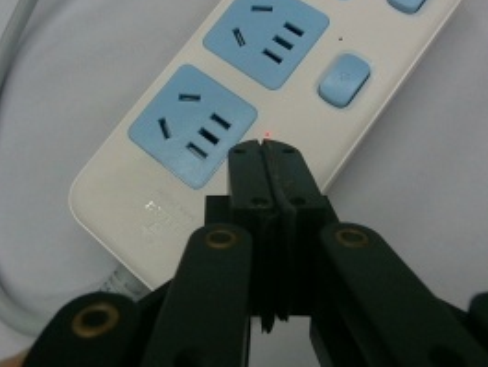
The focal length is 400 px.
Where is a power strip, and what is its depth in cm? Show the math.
Location: (295, 63)
Edge pixels: (204, 21), (354, 146)
Size in the image = sqrt((354 - 204)^2 + (146 - 21)^2) = 195 px
True size ≈ 7.1 cm
Distance from the camera = focal length * true size / size in the image = 400 * 7.1 / 195 = 14.6 cm
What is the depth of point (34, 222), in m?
0.169
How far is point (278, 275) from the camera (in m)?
0.080
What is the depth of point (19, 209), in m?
0.171
